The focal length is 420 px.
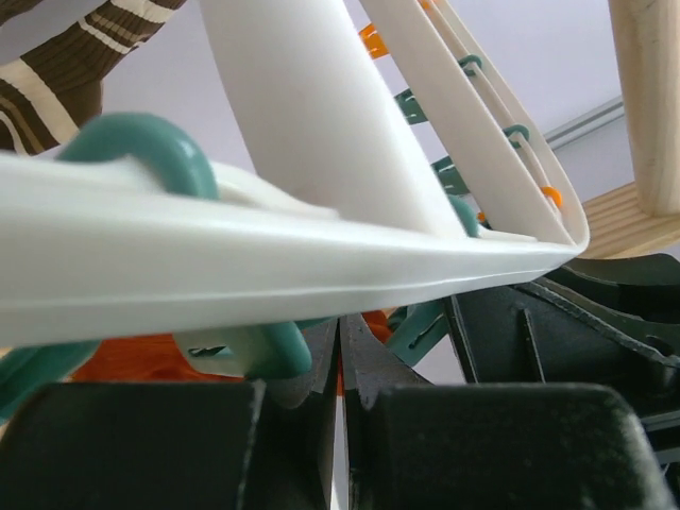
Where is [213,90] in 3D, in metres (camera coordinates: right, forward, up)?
(-0.134, 0.456, 0.203)

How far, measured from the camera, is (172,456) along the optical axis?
0.029 metres

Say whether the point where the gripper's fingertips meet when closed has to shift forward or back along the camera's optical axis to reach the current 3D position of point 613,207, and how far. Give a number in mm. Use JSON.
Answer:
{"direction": "forward", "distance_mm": 117}

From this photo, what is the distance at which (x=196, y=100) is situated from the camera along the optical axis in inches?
18.19

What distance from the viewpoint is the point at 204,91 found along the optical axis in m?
0.455

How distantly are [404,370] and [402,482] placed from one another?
0.178 feet

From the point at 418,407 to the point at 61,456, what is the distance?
0.026 m

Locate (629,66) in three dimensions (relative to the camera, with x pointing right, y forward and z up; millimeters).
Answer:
(145, 191, 100)

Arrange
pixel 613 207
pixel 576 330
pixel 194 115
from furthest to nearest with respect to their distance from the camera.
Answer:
pixel 194 115, pixel 613 207, pixel 576 330

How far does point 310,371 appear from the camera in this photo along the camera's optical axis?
0.267 ft

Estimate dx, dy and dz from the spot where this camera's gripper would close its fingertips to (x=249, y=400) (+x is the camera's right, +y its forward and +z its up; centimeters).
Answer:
(-0.6, -11.3, 0.6)

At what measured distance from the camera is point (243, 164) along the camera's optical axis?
0.562 meters

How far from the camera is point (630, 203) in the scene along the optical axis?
26.1 centimetres

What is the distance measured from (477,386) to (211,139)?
0.540m

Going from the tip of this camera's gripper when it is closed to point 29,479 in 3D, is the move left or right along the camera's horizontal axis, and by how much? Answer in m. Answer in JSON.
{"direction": "left", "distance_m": 0.020}

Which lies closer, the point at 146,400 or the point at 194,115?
the point at 146,400

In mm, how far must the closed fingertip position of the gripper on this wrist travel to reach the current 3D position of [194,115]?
418

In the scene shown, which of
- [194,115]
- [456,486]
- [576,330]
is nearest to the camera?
[456,486]

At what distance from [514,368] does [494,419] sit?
0.297 feet

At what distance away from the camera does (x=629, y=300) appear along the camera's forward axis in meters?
0.128

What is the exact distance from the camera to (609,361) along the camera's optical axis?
4.19 inches

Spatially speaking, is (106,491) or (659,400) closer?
(106,491)

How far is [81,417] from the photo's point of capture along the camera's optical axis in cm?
3.1

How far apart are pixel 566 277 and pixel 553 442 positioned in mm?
111

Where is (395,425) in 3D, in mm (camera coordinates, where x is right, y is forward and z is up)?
(5, 32, -12)

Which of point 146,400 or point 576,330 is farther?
point 576,330

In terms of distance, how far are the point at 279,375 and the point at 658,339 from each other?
9.9 centimetres
